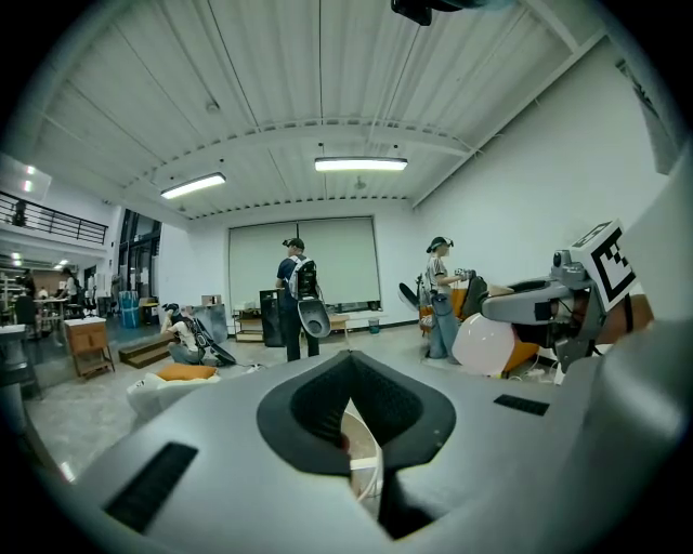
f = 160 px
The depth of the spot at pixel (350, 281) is 3.73 metres.
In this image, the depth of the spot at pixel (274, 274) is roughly 3.57 metres.
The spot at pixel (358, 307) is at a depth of 3.72 metres.
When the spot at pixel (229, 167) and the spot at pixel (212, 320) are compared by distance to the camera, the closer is the spot at pixel (229, 167).
